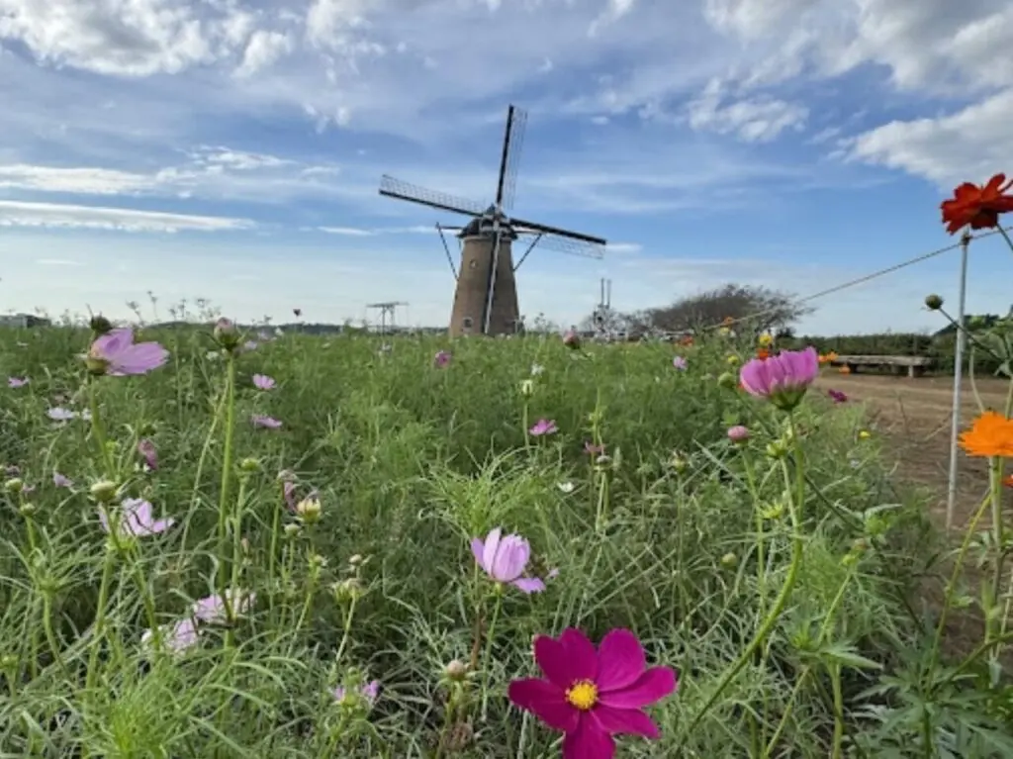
The z-distance from the camera to the white pole at (957,381) is 3.71 m.
